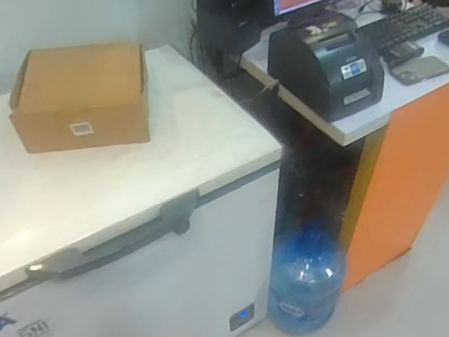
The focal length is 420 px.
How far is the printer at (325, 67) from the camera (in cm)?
97.5
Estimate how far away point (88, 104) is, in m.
0.908
